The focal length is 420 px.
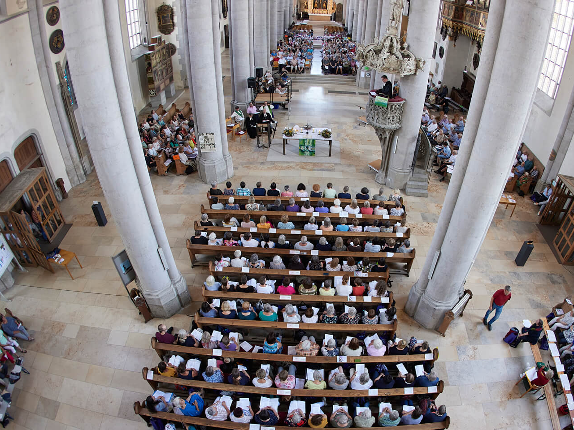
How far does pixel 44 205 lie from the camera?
38.9ft

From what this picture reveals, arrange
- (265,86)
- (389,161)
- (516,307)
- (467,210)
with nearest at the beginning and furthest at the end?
(467,210), (516,307), (389,161), (265,86)

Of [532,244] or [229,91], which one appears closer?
[532,244]

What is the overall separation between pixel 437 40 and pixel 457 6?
17.2 ft

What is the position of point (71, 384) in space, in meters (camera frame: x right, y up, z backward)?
(-4.11, -3.26, -8.43)

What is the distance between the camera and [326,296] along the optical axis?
902 cm

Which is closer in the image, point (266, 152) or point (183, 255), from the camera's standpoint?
point (183, 255)

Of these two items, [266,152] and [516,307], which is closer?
[516,307]

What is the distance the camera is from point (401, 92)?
41.9ft

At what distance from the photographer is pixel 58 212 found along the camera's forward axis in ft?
40.5

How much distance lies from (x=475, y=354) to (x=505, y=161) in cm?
429

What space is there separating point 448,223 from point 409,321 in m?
2.69

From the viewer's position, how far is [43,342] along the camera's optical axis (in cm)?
924

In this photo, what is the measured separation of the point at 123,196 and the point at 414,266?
23.9ft

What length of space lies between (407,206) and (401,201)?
165cm

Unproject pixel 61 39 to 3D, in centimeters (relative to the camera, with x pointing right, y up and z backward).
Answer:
(-675, 529, -1322)

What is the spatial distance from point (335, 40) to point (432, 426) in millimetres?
33063

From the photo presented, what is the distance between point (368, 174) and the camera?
15.1 metres

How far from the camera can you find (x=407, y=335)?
9.10m

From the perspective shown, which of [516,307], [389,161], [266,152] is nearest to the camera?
[516,307]

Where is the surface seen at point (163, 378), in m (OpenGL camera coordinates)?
(-2.13, -2.84, -7.48)

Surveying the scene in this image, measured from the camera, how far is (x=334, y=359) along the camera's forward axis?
773cm

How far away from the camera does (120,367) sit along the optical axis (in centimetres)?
866
